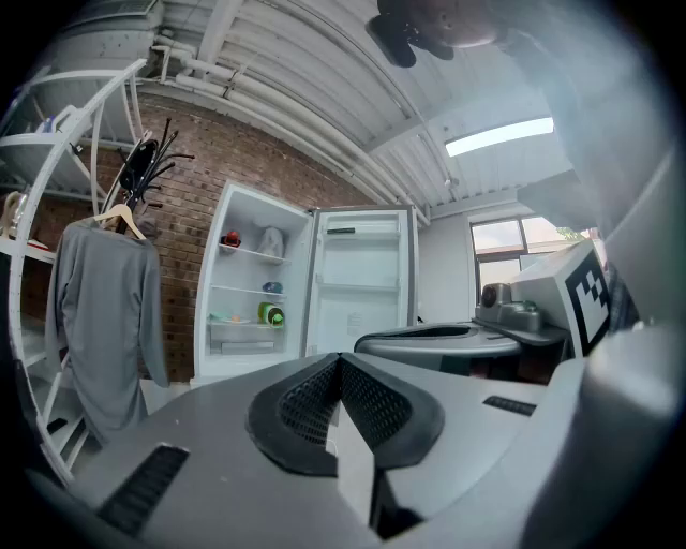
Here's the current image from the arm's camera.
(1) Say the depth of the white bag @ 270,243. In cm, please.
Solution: 93.7 cm
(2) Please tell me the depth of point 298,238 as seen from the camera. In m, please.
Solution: 0.903 m
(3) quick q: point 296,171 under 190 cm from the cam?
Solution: Yes
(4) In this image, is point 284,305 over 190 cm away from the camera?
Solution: No
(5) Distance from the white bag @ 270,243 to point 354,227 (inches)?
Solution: 21.6 in
